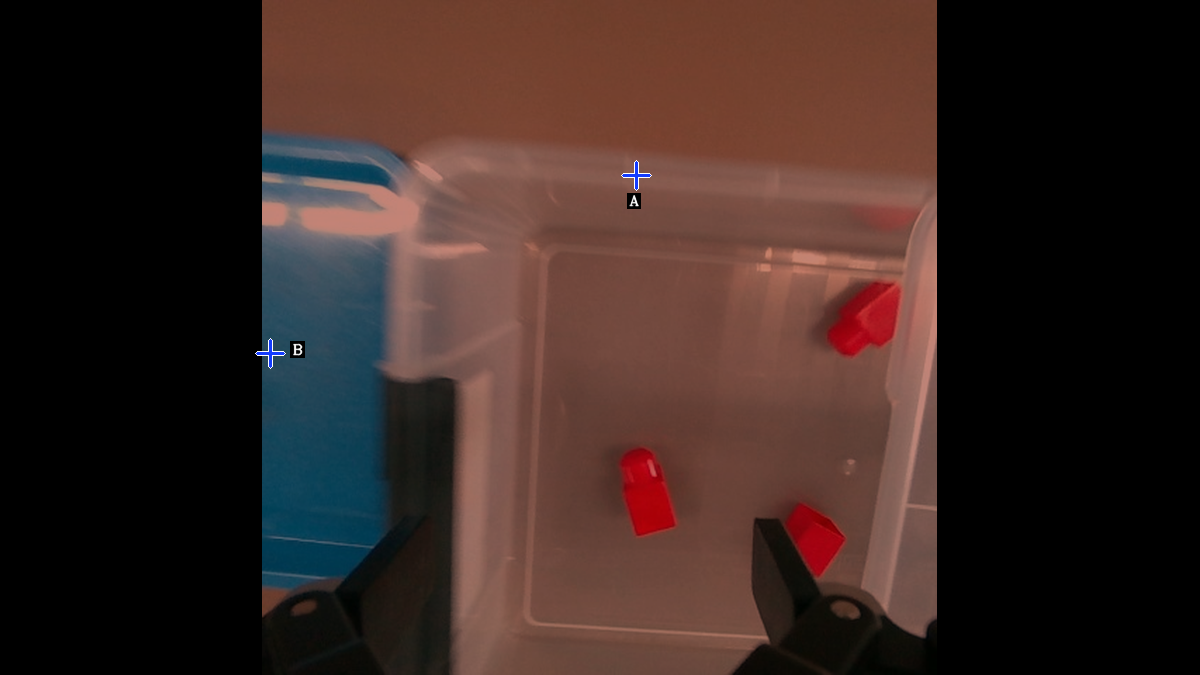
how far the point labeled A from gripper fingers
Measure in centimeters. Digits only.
14.8
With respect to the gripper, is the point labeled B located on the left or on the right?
left
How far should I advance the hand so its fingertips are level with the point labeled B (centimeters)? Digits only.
25.4
